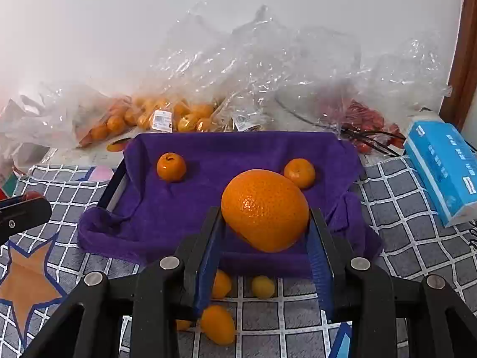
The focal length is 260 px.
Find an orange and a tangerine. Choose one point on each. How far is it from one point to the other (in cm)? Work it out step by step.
Orange: pixel (263, 207), depth ≈ 10.4 cm
Tangerine: pixel (170, 165), depth ≈ 34.5 cm
Offset in the image plane ≈ 13.2 cm
Depth offset = 34.5 - 10.4 = 24.1 cm
Total distance = √(offset in the image plane² + depth offset²) = √(13.2² + 24.1²) = 27.5 cm
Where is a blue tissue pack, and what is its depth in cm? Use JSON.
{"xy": [461, 192], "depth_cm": 24.6}
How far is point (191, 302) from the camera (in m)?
0.063
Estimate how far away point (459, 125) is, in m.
0.506
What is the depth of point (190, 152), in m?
0.399
